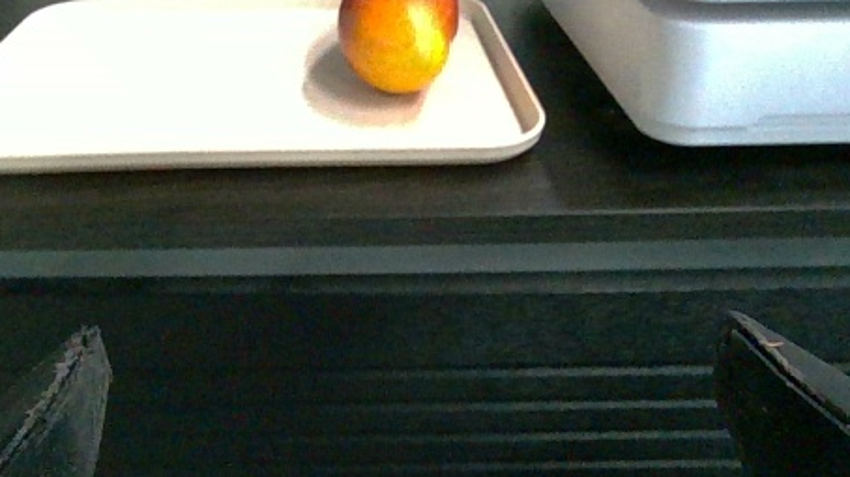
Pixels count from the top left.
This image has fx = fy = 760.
I need the approach-axis distance from the fingertips to the mango. Reply in plain English.
Answer:
285 mm in the pointing direction.
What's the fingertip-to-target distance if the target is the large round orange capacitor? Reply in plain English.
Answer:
I don't see a large round orange capacitor.
